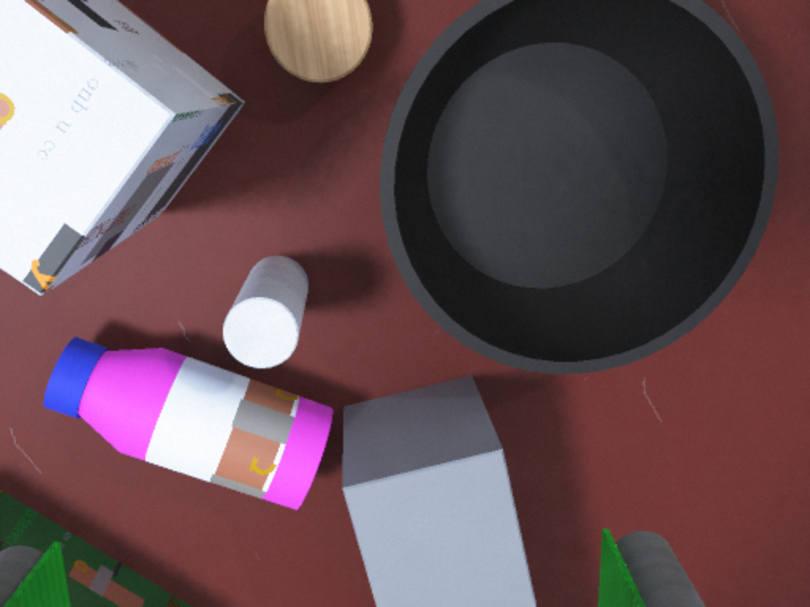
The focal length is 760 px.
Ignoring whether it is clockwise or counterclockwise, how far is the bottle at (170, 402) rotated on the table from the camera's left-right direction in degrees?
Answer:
Roughly 23 deg
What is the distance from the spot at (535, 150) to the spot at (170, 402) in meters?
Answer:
Roughly 0.175 m
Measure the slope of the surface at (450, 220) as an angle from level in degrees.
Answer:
Roughly 0 deg
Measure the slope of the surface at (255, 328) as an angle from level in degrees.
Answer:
Roughly 0 deg
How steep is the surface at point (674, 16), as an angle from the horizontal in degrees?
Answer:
Roughly 82 deg
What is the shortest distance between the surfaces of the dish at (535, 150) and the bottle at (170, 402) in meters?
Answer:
Roughly 0.065 m
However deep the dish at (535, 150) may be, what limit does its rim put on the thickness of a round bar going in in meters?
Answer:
Roughly 0.132 m
